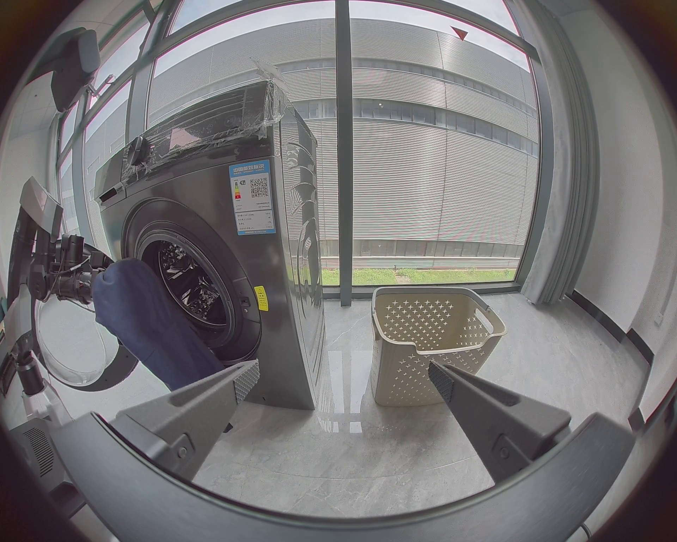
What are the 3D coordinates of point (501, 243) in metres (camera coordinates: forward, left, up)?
(1.043, -1.157, 0.199)

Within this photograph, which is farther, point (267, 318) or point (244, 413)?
point (244, 413)

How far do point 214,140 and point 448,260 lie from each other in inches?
51.15

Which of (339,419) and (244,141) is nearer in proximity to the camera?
(244,141)

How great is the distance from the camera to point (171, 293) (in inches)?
16.96

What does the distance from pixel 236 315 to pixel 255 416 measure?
436mm

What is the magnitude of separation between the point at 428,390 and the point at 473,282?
1.08 meters

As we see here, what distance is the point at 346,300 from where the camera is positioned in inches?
42.35

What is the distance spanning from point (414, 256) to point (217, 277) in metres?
1.06

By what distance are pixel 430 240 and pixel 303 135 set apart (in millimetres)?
963

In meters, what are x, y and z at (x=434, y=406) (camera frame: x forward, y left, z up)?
(0.516, -0.338, -0.481)

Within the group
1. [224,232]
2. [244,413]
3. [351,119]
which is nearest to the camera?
[224,232]

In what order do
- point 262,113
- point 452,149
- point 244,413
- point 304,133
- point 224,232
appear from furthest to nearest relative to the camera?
1. point 452,149
2. point 244,413
3. point 304,133
4. point 224,232
5. point 262,113

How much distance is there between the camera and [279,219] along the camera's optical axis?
26.6cm

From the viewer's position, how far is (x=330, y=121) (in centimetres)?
72.6

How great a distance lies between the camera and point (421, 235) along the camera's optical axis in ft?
3.38

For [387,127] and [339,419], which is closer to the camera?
[339,419]

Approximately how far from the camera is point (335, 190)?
0.86 meters

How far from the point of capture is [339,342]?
83.6cm

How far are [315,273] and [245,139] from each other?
38.4 centimetres

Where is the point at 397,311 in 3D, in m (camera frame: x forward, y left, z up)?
(0.638, -0.208, -0.144)

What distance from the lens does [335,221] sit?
0.93 meters

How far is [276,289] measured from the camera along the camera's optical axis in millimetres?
314
